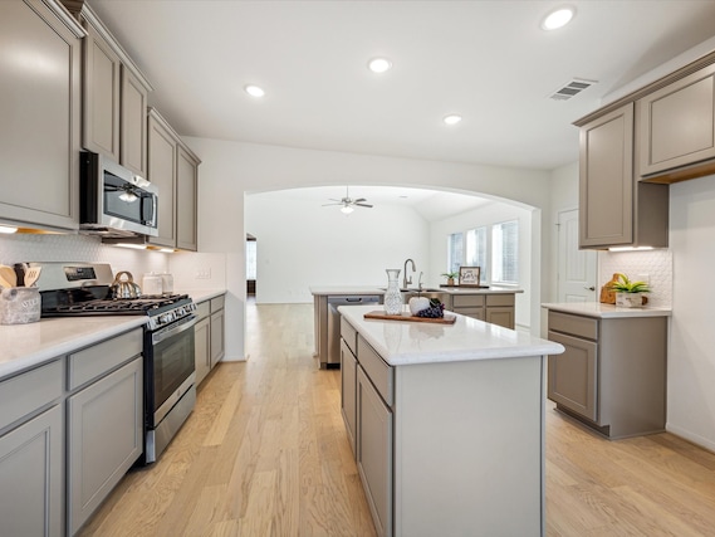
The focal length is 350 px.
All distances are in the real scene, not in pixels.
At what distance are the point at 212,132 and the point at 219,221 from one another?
38.7 inches

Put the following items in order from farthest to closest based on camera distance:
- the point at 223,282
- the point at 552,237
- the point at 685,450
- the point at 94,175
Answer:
the point at 552,237 → the point at 223,282 → the point at 685,450 → the point at 94,175

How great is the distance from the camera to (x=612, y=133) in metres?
2.54

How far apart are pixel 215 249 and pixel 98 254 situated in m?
1.46

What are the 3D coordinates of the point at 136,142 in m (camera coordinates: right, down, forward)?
(-1.55, -0.88, 2.47)

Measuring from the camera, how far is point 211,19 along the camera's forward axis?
211 cm

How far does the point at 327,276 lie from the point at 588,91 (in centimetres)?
791

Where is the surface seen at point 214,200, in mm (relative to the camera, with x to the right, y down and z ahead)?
(-1666, -788, 4092)

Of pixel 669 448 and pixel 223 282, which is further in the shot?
pixel 223 282

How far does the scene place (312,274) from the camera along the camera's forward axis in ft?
32.7

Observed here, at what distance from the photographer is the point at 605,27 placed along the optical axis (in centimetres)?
210

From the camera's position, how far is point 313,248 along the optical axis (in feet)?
32.7

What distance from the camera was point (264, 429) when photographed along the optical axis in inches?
98.7

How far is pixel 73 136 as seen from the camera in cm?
178

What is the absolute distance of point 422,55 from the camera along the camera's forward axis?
2.42m

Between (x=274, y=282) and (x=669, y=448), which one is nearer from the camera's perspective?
(x=669, y=448)

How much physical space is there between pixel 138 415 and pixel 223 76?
2448 mm

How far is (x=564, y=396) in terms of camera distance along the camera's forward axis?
266 cm

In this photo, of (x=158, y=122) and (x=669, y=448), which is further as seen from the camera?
(x=158, y=122)

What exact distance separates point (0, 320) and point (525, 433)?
2.43m

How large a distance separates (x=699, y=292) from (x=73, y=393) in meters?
3.52

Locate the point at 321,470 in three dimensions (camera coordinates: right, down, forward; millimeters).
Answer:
(-208, 1156, 2001)

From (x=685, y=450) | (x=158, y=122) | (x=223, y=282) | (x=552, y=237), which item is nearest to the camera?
(x=685, y=450)
